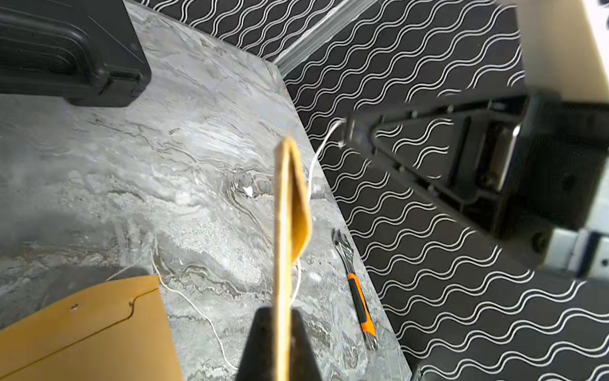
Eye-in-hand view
the spot at pixel (261, 149) camera range: 581 mm
depth order the spot at pixel (269, 327) vs the spot at pixel (494, 359) - farther: The spot at pixel (494, 359)
depth of the spot at pixel (238, 286): 413 mm
